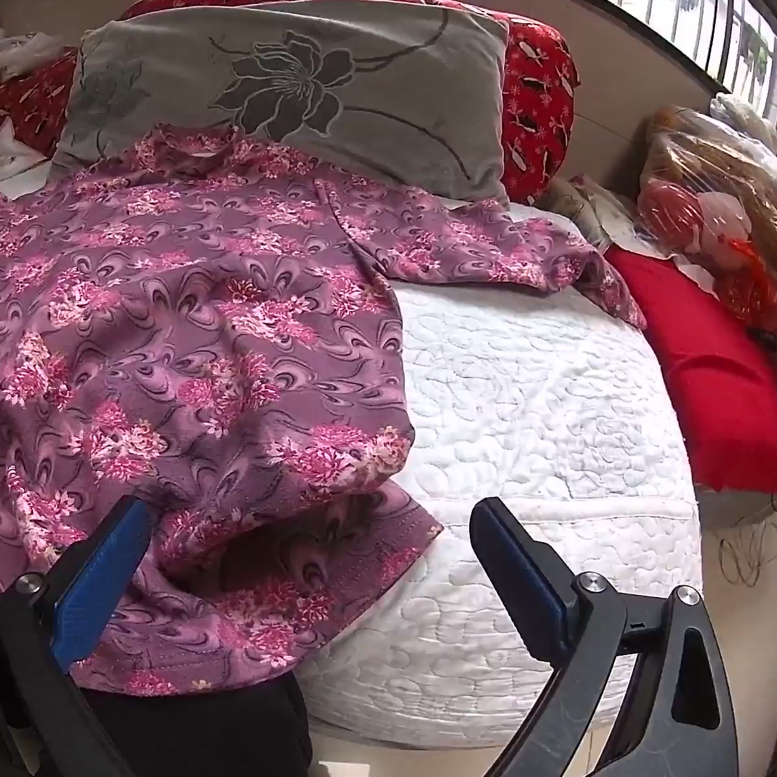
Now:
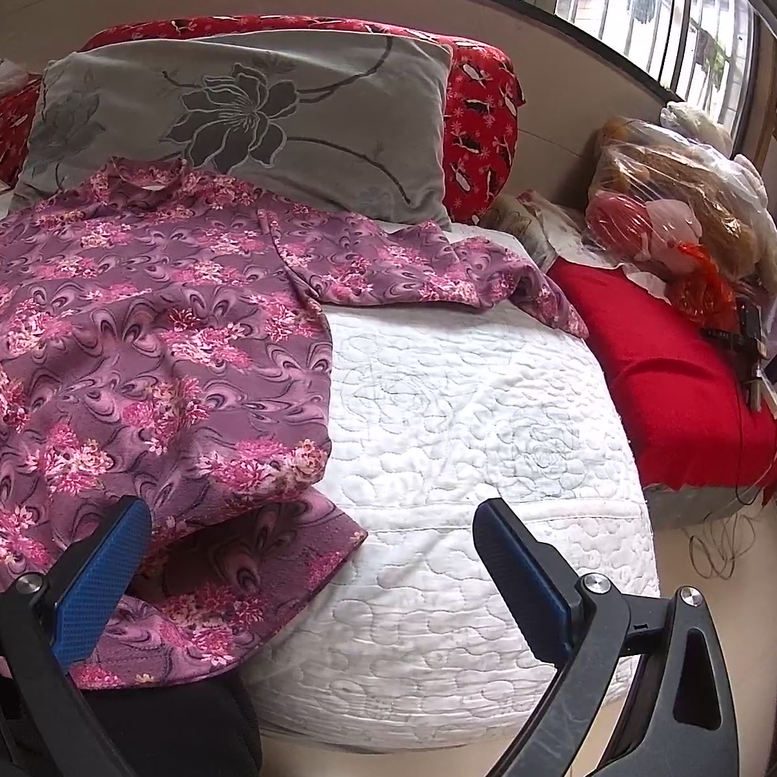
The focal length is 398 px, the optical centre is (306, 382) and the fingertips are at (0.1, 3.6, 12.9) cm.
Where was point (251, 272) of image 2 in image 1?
[312, 243]
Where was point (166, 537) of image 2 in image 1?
[230, 531]
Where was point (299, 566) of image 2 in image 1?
[371, 562]
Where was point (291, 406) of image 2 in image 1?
[365, 388]
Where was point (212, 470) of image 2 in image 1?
[285, 458]
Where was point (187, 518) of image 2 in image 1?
[256, 511]
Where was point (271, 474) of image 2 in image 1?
[351, 464]
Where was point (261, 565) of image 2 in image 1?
[329, 559]
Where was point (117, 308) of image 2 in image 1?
[171, 278]
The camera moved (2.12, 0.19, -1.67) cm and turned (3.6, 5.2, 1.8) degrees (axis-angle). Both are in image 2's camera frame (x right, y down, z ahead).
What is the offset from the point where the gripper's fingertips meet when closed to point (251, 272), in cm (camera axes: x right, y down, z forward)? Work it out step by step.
Same point in image 1: (312, 243)
Lens distortion: too large to triangulate
Depth ≈ 33.9 cm
Right of the camera ≈ -4.9 cm
Down from the camera ≈ -9.7 cm
Offset = (right, down, depth) - fingertips = (-4.9, -9.7, 33.9) - (0.1, 3.6, 12.9) = (-5.0, -13.3, 21.0) cm
Would closing now pinch that exact spot? no
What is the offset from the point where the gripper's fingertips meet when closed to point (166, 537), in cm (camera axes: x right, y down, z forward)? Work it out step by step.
Same point in image 1: (230, 531)
Lens distortion: too large to triangulate
Depth ≈ 16.9 cm
Right of the camera ≈ -6.6 cm
Down from the camera ≈ 7.3 cm
Offset = (right, down, depth) - fingertips = (-6.6, 7.3, 16.9) - (0.1, 3.6, 12.9) = (-6.7, 3.7, 4.0) cm
Would closing now pinch that exact spot? no
